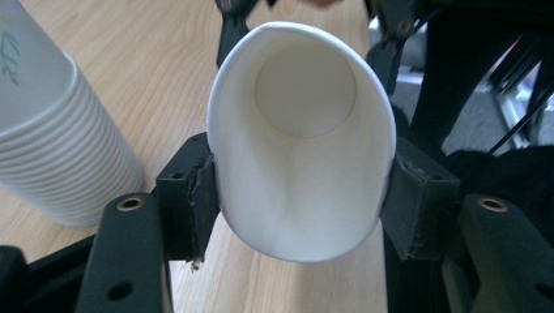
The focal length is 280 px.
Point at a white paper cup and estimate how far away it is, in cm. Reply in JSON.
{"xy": [302, 136], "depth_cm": 14.5}
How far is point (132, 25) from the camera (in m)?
0.36
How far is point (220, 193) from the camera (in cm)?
9.6
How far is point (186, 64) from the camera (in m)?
0.31
